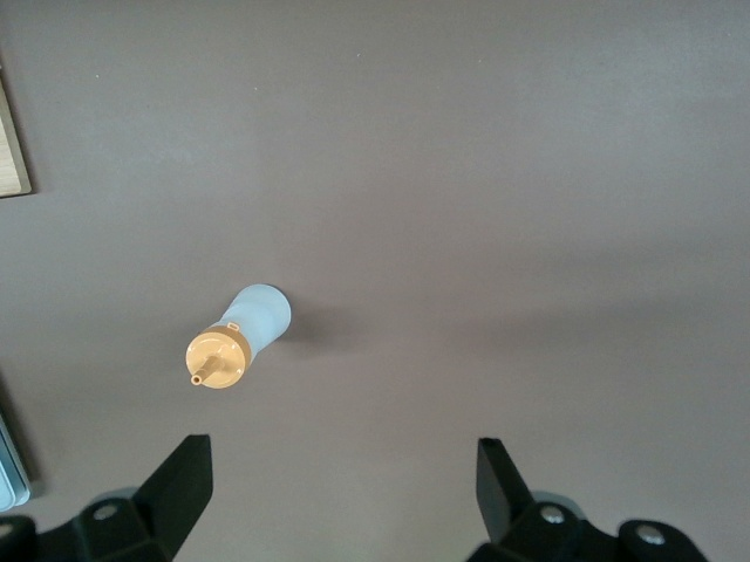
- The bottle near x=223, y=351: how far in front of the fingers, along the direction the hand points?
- Approximately 23.1 cm.
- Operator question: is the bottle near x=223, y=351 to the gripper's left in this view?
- Yes.
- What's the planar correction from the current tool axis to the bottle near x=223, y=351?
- Left: 12.2 cm / down: 2.7 cm.
